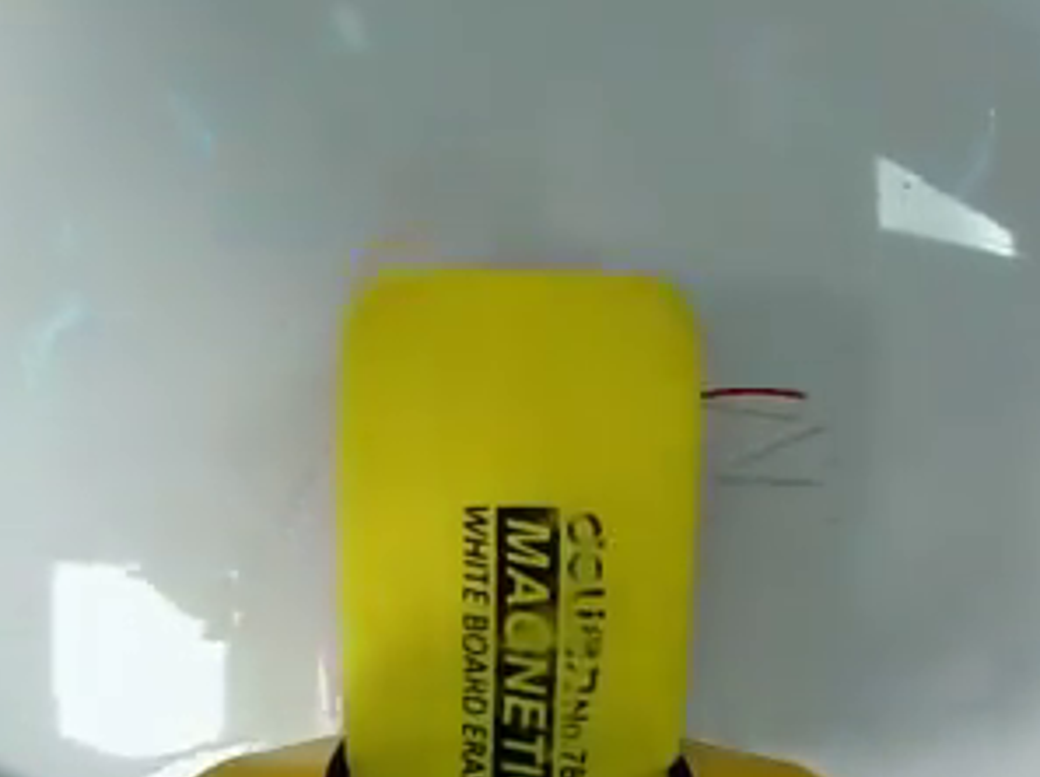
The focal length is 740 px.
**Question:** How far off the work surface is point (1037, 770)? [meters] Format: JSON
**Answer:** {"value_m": 0.000}

